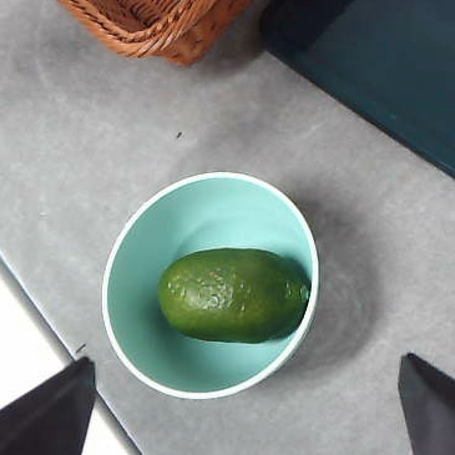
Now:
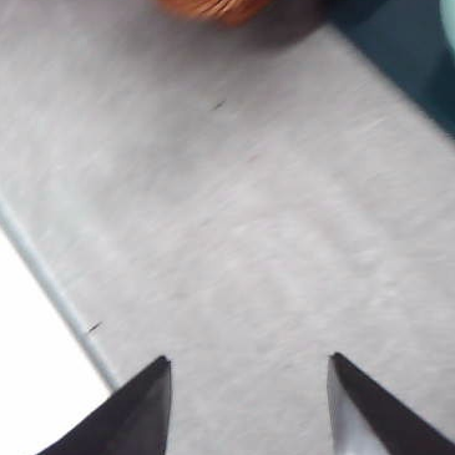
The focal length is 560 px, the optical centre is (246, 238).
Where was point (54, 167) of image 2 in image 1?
[41, 211]
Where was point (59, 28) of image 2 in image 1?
[41, 93]
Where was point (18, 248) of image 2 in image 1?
[13, 286]
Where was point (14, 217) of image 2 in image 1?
[9, 259]
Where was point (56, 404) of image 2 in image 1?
hidden
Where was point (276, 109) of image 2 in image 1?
[227, 130]
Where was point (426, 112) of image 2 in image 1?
[359, 112]
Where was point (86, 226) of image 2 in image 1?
[70, 258]
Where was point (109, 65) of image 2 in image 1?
[83, 117]
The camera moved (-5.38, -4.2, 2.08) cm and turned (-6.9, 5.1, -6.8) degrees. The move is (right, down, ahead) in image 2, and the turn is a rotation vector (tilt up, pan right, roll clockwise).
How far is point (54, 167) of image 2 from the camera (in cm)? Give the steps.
Same point in image 1: (41, 211)
Lens distortion: small
With the camera's turn undone = (41, 211) rotated by (6.9, -5.1, 6.8) degrees = (-12, 112)
Shift in x = -12 - 54 = -66 px
Pixels from centre = -12 - 246 = -258 px
Depth = (focal length * move right - pixels from centre * move ahead) / shift = (560 * (-5.38) - (-258) * 2.08) / (-66) = (-3012.8 - (-536.64)) / (-66) = -2476.16 / (-66) = 37.5 cm
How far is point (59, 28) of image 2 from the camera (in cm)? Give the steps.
Same point in image 1: (41, 93)
Lens distortion: small
With the camera's turn undone = (41, 93) rotated by (6.9, -5.1, 6.8) degrees = (-3, -17)
Shift in x = -3 - 59 = -62 px
Pixels from centre = -3 - 246 = -249 px
Depth = (focal length * move right - pixels from centre * move ahead) / shift = (560 * (-5.38) - (-249) * 2.08) / (-62) = (-3012.8 - (-517.92)) / (-62) = -2494.88 / (-62) = 40.2 cm
